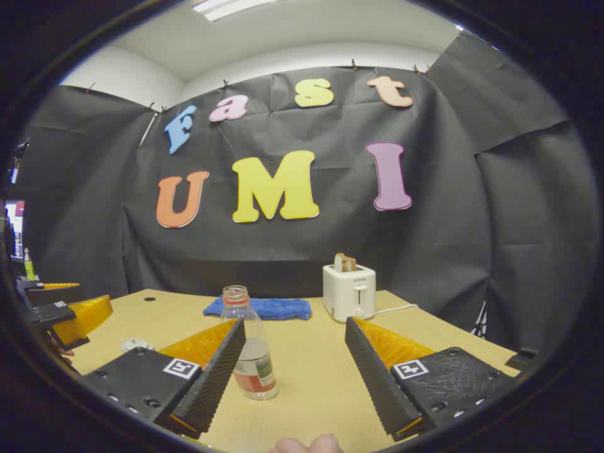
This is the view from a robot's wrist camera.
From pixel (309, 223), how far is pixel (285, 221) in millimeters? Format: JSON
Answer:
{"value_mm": 96}
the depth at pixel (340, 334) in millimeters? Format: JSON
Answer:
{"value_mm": 451}
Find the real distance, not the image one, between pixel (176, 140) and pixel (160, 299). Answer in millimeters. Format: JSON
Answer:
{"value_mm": 1125}
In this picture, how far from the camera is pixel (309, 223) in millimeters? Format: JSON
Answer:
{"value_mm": 777}
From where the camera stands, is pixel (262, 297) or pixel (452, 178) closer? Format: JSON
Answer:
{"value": "pixel (452, 178)"}
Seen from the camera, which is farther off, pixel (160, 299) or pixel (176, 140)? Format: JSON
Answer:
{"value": "pixel (176, 140)"}
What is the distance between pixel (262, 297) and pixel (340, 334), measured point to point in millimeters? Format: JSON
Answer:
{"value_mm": 442}
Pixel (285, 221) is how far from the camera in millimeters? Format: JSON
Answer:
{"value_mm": 797}
